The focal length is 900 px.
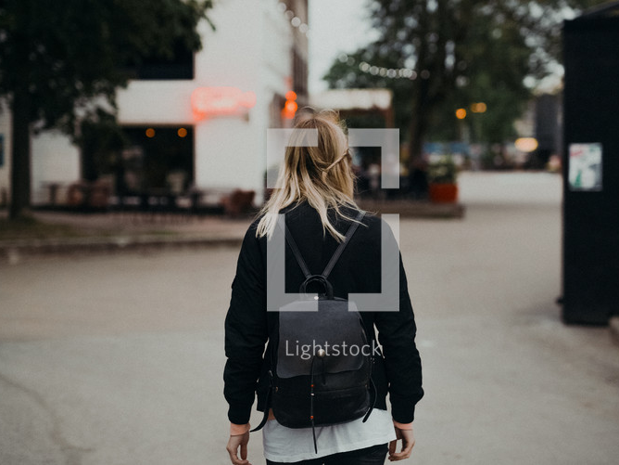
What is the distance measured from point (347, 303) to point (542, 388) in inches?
176

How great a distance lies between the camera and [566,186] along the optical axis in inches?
363

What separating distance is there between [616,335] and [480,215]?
18.3 metres

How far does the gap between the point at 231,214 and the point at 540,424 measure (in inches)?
725

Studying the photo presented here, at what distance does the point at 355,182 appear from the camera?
2.96 metres

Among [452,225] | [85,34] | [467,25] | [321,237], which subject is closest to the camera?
[321,237]

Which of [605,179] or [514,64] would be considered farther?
[514,64]

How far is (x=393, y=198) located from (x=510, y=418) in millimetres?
23597

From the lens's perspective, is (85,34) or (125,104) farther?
(125,104)

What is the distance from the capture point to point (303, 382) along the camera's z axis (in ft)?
8.48

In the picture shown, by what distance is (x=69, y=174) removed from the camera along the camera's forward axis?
26.3 m

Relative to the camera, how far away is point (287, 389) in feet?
8.54

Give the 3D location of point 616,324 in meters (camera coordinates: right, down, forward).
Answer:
(2.95, 0.88, 8.60)

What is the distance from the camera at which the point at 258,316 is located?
2718 millimetres

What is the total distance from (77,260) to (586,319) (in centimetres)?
913

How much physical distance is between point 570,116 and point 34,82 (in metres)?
10.7

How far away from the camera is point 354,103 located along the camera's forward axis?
29.2 m

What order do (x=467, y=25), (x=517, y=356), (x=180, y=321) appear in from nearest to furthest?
1. (x=517, y=356)
2. (x=180, y=321)
3. (x=467, y=25)

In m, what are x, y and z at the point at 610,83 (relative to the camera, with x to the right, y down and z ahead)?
(3.04, -1.50, 9.03)

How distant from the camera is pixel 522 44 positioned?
94.9 ft

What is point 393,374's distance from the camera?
2.76 metres

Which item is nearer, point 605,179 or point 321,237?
point 321,237

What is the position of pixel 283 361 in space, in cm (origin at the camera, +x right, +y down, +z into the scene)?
(-8, 37, 258)
